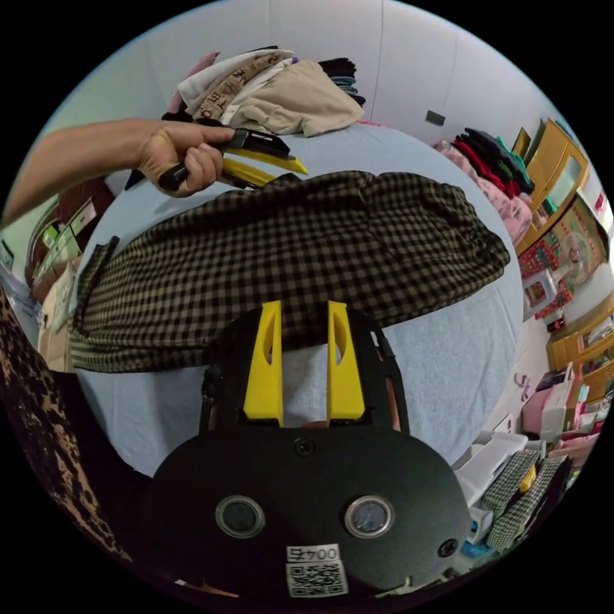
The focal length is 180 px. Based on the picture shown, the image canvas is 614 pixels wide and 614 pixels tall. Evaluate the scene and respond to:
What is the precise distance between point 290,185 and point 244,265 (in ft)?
0.544

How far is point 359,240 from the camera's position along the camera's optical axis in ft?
0.863

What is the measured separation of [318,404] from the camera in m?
0.193

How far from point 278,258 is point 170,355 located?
0.209 meters

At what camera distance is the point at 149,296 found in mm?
226

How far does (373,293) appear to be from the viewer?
0.761 ft

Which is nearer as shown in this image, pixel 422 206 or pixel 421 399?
pixel 421 399

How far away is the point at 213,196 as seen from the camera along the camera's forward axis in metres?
0.340

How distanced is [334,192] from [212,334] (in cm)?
31.0

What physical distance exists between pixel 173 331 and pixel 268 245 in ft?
0.614

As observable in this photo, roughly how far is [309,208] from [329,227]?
2.23 inches

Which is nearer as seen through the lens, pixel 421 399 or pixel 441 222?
pixel 421 399

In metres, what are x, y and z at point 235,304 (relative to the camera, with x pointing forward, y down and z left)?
(0.222, -0.012, 0.094)

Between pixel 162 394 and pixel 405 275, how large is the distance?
15.51 inches

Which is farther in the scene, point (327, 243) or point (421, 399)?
point (327, 243)

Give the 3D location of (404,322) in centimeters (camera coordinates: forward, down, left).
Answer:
(22.5, 1.2, -13.5)

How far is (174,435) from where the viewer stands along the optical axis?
17.0 centimetres

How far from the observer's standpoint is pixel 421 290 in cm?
22.0

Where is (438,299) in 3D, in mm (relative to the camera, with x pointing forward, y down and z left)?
(210, -21, -184)

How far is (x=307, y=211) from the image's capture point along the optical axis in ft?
0.931

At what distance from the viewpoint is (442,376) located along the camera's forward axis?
0.198 m
